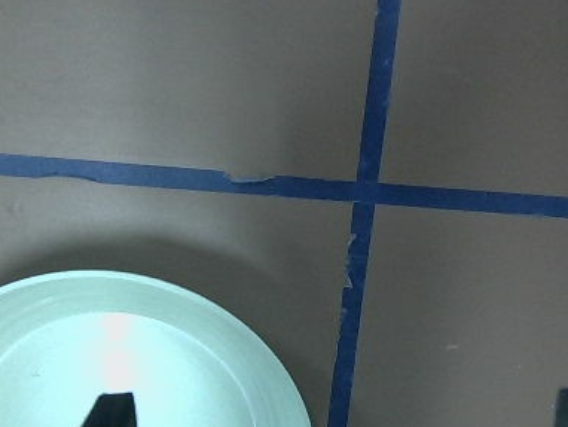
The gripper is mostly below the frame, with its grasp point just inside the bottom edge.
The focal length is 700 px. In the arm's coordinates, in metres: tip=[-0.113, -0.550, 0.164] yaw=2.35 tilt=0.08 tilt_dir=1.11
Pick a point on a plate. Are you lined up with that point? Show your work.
Plate: at (0, 390)
Spot straight below the gripper: (317, 227)
Error right in the image: about -0.151 m
Error up in the image: about -0.076 m
Image right, in the arm's axes = (cos(yaw), sin(yaw)) = (cos(2.35), sin(2.35)) = (-0.703, 0.711)
Image up, in the arm's axes = (-sin(yaw), cos(yaw)) = (-0.711, -0.703)
Move = error right * image right + error up * image up = -0.151 * (-0.703, 0.711) + (-0.076) * (-0.711, -0.703) = (0.160, -0.054) m
Target = tip + move = (-0.113, -0.550) + (0.160, -0.054) = (0.047, -0.604) m
Distance to move = sqrt(0.160^2 + (-0.054)^2) = 0.169 m
Lined up (within 0.02 m)? 0.169 >= 0.02, so no
